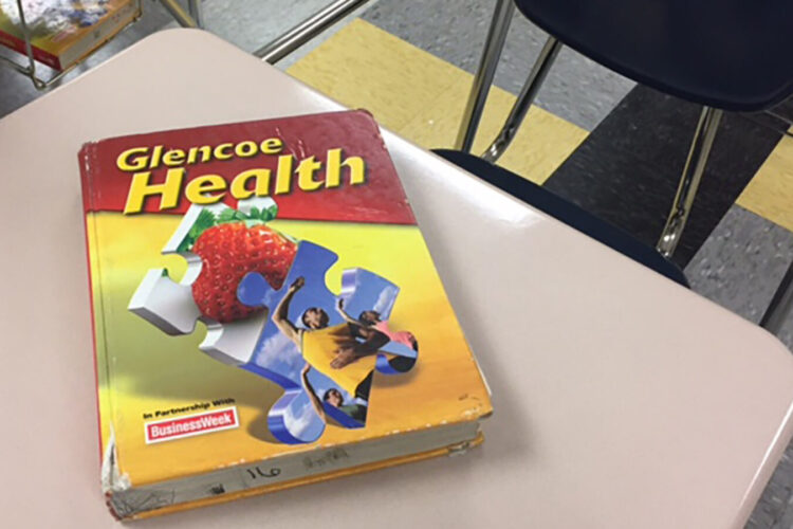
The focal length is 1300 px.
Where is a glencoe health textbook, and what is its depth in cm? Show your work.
Location: (263, 314)
Edge pixels: (130, 137), (381, 467)
Size in the image = sqrt((381 - 130)**2 + (467 - 137)**2) = 415 px
True size ~ 27.0 cm
Depth = focal length * true size / size in the image = 1300 * 27.0 / 415 = 84.6 cm
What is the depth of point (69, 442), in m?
0.82
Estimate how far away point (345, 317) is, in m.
0.85
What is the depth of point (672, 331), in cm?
91.0
